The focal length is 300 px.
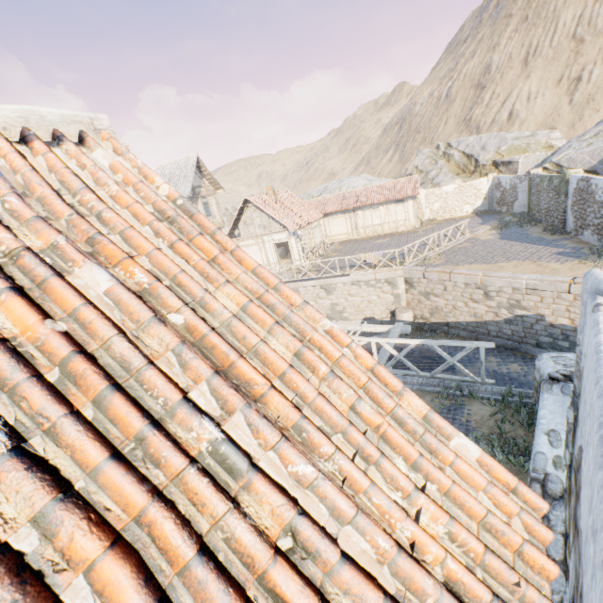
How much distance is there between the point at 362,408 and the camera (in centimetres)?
174

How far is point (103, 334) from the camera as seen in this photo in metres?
1.36

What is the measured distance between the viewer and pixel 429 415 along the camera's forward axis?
196cm

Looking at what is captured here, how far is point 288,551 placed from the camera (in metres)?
1.15

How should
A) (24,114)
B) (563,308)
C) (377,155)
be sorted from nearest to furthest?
1. (24,114)
2. (563,308)
3. (377,155)

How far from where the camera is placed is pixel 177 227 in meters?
2.15

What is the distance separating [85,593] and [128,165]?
8.53 feet

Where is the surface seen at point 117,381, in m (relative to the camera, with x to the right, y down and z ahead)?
(-0.78, 0.34, 1.28)

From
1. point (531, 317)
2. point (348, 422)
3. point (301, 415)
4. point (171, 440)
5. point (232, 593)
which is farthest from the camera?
point (531, 317)

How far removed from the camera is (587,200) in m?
14.4

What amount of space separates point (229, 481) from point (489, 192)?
3314cm

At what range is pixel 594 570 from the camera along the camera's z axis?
72.7 inches

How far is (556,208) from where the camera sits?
1778 centimetres

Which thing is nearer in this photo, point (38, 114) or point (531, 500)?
point (531, 500)

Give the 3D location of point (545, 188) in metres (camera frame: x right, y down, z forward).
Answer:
(15.47, -7.15, 19.16)

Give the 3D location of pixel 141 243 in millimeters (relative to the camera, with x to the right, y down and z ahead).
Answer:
(-983, -357, 1856)

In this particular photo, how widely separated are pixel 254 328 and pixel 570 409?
578cm

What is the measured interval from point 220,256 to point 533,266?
15.6m

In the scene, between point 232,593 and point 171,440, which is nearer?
point 232,593

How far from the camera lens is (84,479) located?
103 centimetres

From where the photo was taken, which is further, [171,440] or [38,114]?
[38,114]

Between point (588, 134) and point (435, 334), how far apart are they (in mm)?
20038

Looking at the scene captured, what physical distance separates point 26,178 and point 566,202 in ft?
72.6
